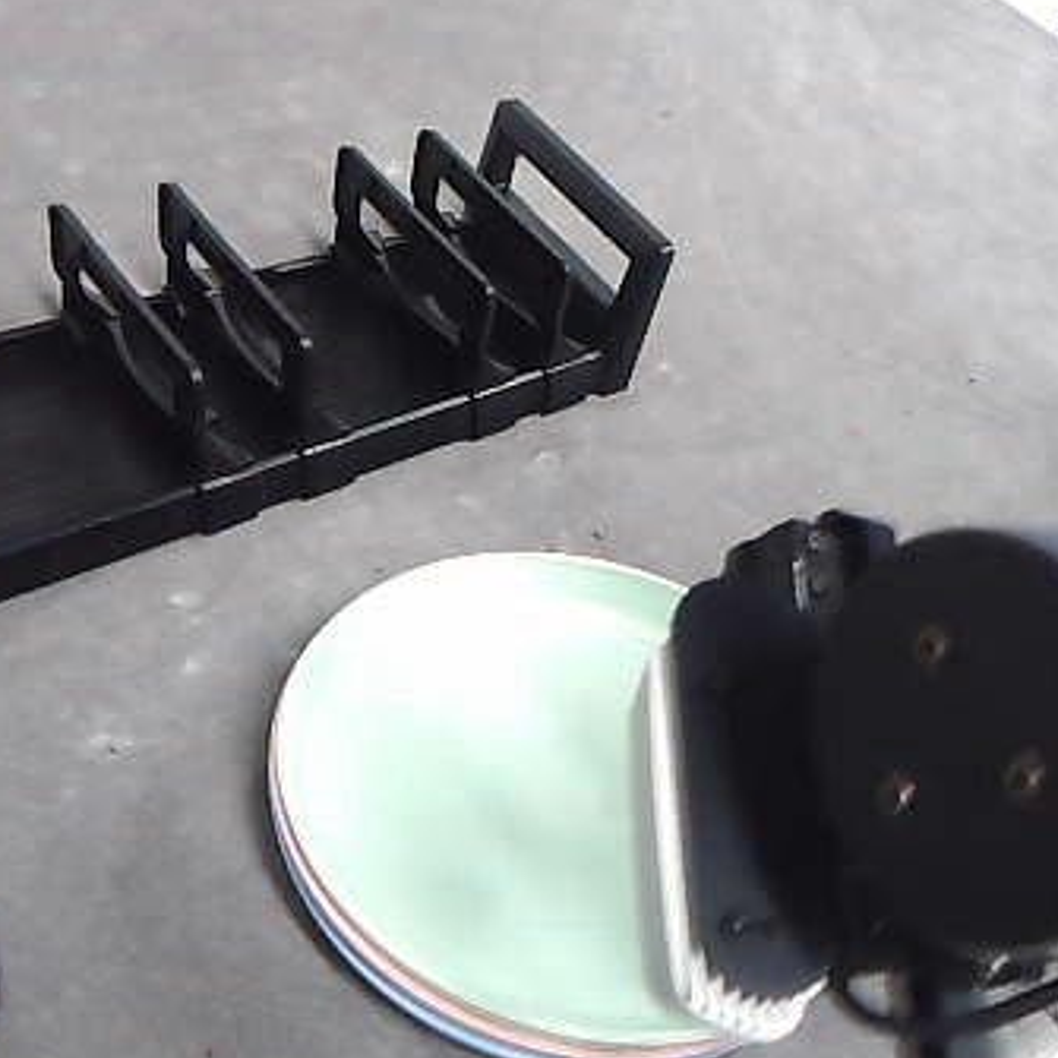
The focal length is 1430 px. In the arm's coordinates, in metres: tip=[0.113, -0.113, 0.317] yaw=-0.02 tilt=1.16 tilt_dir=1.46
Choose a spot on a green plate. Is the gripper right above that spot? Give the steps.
Green plate: at (468, 778)
Where the gripper would land: below the image
Error right in the image ~ 0.030 m
Error up in the image ~ 0.239 m
Image right, in the arm's axes = (cos(yaw), sin(yaw)) = (cos(-0.02), sin(-0.02)) = (1.000, -0.020)
Image up, in the arm's axes = (-sin(yaw), cos(yaw)) = (0.020, 1.000)
Move = error right * image right + error up * image up = 0.030 * (1.000, -0.020) + 0.239 * (0.020, 1.000) = (0.035, 0.238) m
Target = tip + move = (0.113, -0.113) + (0.035, 0.238) = (0.148, 0.125) m
Distance to move = sqrt(0.035**2 + 0.238**2) = 0.241 m
Lined up (within 0.02 m)? 0.241 >= 0.02, so no
